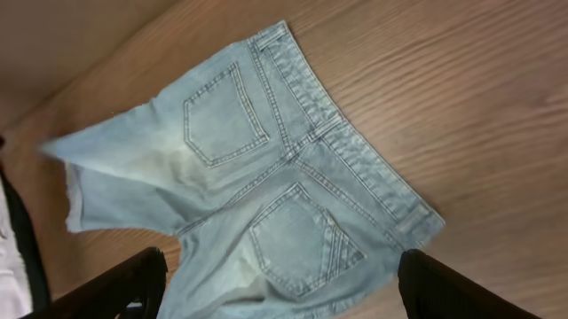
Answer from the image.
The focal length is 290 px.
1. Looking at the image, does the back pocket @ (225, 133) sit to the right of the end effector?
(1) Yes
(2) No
(2)
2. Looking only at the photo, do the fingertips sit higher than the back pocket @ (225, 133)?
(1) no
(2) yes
(1)
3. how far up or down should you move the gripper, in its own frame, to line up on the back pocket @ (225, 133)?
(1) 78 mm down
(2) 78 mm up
(1)
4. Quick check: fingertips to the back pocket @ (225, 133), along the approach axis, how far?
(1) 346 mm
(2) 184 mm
(1)
